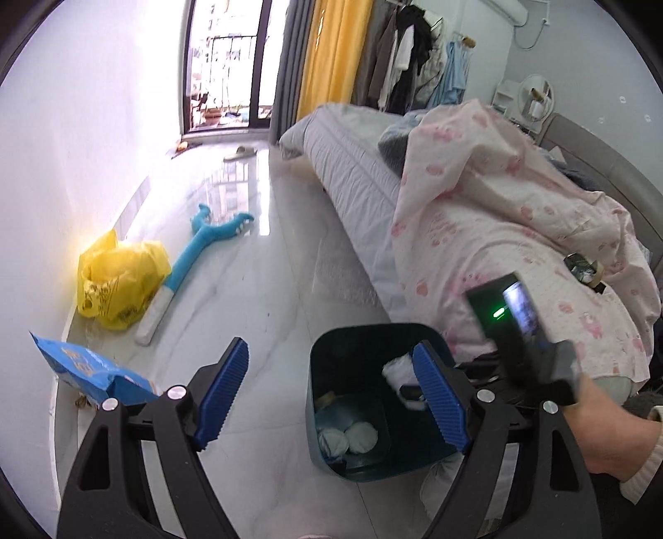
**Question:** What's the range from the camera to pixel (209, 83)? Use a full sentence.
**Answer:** In camera coordinates, pixel (209, 83) has a depth of 79.3 inches.

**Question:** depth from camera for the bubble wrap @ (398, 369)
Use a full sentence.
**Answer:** From the look of it, the bubble wrap @ (398, 369) is 10.2 inches from the camera.

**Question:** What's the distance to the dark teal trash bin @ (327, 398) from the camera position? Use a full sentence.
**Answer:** The distance between the lens and the dark teal trash bin @ (327, 398) is 20.6 inches.

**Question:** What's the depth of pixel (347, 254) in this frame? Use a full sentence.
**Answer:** From the look of it, pixel (347, 254) is 36.2 inches from the camera.

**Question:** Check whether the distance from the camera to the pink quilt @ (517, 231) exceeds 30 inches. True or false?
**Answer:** false

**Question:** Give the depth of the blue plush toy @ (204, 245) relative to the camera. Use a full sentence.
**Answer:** The distance between the lens and the blue plush toy @ (204, 245) is 32.5 inches.

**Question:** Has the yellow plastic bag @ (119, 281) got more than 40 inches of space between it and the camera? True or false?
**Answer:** false

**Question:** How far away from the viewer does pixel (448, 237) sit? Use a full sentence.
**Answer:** Seen from the camera, pixel (448, 237) lies at a depth of 14.4 inches.

